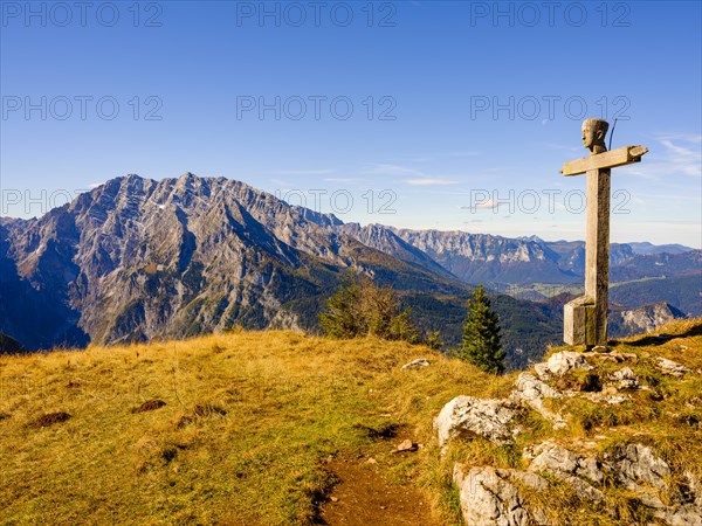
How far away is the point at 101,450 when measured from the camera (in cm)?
1277

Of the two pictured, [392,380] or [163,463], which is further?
[392,380]

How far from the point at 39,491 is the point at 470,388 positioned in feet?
41.7

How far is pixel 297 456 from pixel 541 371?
7120 mm

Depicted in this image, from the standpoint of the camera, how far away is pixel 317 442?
12289 millimetres

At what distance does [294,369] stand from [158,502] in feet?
33.5

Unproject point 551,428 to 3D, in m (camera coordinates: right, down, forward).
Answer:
(4.65, 3.84, 9.73)

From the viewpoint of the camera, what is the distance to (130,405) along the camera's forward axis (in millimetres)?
16375

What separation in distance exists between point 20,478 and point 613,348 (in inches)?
697

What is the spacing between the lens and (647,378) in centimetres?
1066

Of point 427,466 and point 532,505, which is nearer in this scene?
point 532,505

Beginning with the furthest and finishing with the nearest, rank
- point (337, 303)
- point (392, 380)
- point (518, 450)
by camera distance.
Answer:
1. point (337, 303)
2. point (392, 380)
3. point (518, 450)

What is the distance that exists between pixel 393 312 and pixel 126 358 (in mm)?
25694

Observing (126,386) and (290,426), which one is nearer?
(290,426)

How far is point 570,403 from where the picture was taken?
10031mm

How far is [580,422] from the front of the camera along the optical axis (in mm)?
9367

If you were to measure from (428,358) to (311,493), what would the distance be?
482 inches

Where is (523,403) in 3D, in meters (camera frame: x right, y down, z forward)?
(4.46, 3.65, 10.84)

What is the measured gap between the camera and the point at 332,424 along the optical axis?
13.6 metres

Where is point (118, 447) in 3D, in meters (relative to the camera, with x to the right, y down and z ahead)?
(-7.15, 5.67, 12.91)

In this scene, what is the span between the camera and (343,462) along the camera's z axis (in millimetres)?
11297

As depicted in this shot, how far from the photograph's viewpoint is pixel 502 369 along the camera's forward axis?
35500 mm

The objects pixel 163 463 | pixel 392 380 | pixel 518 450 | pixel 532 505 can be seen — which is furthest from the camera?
pixel 392 380
